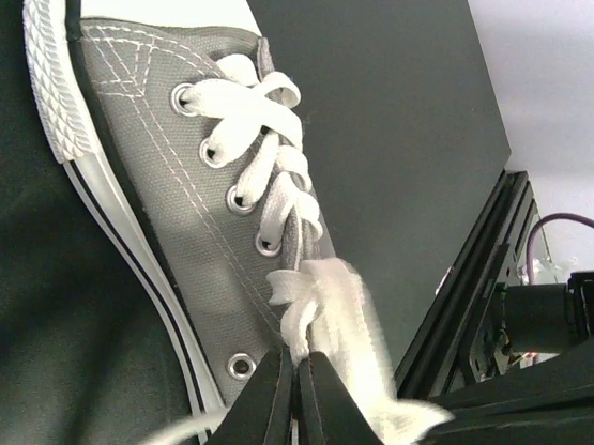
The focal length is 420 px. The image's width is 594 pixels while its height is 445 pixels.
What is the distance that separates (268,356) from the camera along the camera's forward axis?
88 millimetres

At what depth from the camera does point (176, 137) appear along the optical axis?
117 mm

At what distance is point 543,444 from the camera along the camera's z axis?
0.290ft

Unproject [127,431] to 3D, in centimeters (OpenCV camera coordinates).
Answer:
(-5.5, 6.8, 13.5)

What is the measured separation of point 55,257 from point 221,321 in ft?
0.181

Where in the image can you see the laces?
(317, 300)

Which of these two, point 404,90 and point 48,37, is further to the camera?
point 404,90

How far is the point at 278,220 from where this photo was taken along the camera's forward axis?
0.124 m

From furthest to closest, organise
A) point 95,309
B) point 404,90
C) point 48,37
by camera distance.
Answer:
point 404,90 → point 95,309 → point 48,37

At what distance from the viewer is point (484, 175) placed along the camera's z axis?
1.548 ft

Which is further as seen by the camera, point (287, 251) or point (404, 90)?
point (404, 90)

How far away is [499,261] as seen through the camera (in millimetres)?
443

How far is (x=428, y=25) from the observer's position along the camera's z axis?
407 millimetres

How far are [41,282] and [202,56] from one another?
3.22 inches

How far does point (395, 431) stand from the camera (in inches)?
3.82

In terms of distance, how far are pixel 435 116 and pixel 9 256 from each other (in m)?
0.354

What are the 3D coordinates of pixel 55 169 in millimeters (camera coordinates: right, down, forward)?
(-76, -17, 130)
